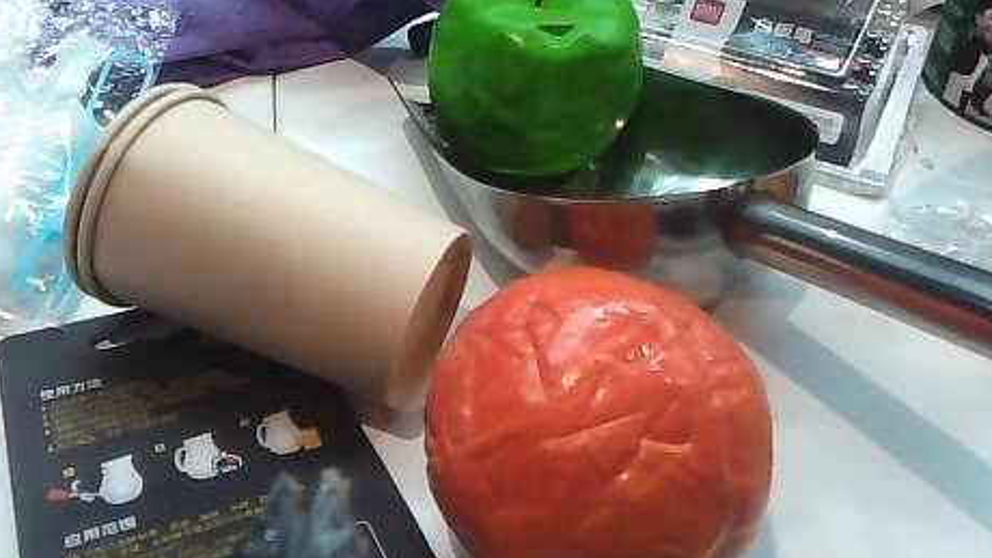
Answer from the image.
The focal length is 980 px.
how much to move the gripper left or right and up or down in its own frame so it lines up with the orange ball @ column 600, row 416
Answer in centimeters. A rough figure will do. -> It's 5 centimeters right and 7 centimeters down in the gripper's frame.
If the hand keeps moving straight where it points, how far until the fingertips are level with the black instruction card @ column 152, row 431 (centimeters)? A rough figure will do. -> 13 centimeters ahead.
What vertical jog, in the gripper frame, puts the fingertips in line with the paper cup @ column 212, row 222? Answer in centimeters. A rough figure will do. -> The up/down move of the end effector in its own frame that lines it up with the paper cup @ column 212, row 222 is 7 centimeters down.
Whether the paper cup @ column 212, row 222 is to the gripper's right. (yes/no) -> No
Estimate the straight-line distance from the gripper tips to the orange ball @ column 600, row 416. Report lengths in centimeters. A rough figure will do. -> 11 centimeters away.
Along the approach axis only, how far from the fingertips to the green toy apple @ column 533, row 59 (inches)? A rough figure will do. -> Around 9 inches to go.
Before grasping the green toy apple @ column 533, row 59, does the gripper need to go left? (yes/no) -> No
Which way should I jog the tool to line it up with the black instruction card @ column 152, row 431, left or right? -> The black instruction card @ column 152, row 431? left.
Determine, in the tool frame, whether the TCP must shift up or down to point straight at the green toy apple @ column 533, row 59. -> The gripper should go down.
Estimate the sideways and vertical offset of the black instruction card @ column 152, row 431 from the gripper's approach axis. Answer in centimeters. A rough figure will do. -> Go 6 centimeters left and 12 centimeters down.
